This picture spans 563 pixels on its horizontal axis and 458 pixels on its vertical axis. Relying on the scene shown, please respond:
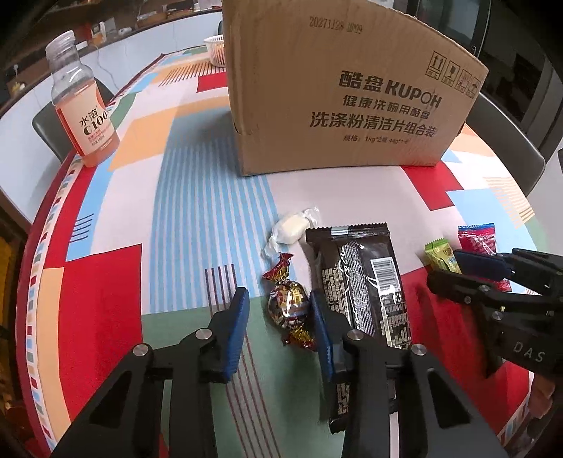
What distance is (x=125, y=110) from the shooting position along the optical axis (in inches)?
10.86

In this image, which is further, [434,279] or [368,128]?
[368,128]

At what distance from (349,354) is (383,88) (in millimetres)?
166

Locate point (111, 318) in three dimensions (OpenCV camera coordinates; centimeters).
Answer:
(-12.1, 5.7, 11.4)

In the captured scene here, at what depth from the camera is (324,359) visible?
77 millimetres

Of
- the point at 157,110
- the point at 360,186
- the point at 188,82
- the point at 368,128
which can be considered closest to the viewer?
the point at 368,128

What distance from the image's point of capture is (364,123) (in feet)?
0.472

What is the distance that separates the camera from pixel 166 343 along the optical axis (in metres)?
0.112

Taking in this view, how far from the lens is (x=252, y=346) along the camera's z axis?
0.378 feet

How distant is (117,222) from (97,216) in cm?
3.6

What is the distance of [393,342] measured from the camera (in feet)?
0.335

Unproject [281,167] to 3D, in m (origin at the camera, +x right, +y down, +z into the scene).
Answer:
(0.002, -0.061, 0.177)

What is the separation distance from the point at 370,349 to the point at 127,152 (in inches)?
11.94

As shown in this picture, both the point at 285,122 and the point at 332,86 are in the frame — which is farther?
the point at 285,122

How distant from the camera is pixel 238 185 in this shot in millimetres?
176

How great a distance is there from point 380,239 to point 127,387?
0.161 m

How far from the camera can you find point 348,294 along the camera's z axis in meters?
0.117

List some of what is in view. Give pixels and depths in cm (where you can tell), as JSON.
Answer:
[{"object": "long dark brown bar", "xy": [362, 282], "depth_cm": 12.1}, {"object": "colourful tablecloth", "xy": [197, 169], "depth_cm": 18.6}, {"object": "gold-and-red foil candy", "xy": [289, 306], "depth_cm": 11.3}, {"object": "white basket", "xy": [216, 49]}, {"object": "white wrapped candy", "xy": [291, 228], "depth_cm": 14.5}]
